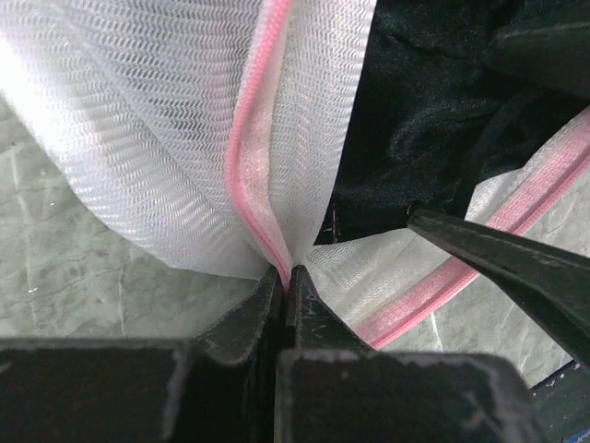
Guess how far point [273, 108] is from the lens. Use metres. 0.102 metres
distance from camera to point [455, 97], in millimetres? 135 millimetres
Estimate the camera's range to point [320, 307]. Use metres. 0.098 metres
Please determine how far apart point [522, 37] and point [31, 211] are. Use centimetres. 14.1 centimetres
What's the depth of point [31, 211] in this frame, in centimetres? 11.5 centimetres
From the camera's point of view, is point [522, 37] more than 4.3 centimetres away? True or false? true
